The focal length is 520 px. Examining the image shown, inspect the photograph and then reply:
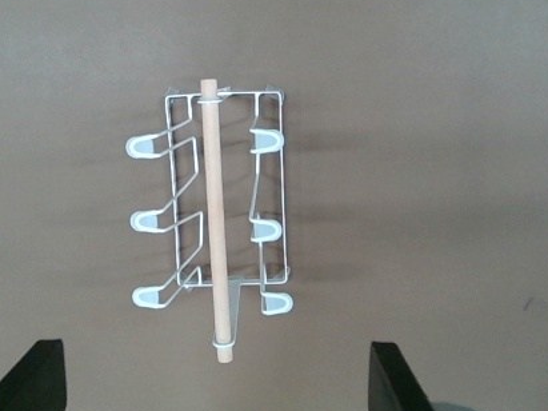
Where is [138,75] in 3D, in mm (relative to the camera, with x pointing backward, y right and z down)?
(-579, -156, -149)

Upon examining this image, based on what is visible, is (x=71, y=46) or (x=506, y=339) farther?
(x=506, y=339)

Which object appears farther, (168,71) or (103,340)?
(103,340)

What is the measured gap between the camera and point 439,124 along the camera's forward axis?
599mm

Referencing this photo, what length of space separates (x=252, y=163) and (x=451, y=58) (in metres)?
0.254

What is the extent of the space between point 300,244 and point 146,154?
0.826ft

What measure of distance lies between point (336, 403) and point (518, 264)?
0.283 meters

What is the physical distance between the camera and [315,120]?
59.5cm

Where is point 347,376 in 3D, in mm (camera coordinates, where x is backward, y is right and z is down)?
(-669, 92, 216)

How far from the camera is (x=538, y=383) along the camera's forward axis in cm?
67.5

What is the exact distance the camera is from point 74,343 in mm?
652

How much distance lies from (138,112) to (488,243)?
444 millimetres

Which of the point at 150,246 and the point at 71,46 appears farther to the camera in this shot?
the point at 150,246

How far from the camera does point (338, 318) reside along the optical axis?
651 mm

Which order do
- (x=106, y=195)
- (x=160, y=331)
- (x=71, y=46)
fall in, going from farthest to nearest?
1. (x=160, y=331)
2. (x=106, y=195)
3. (x=71, y=46)

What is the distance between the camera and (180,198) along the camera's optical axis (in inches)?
24.07

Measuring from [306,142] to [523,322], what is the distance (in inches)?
13.80

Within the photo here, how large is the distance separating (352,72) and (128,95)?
258 millimetres

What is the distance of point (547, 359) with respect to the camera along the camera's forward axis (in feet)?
2.192

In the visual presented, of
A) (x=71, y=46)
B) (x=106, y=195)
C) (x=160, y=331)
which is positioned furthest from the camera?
(x=160, y=331)

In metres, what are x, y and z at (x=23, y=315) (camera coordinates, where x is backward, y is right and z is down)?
(-0.642, -0.316, 0.139)

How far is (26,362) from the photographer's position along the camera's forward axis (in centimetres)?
13.5

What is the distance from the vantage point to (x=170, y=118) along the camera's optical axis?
58.7 cm
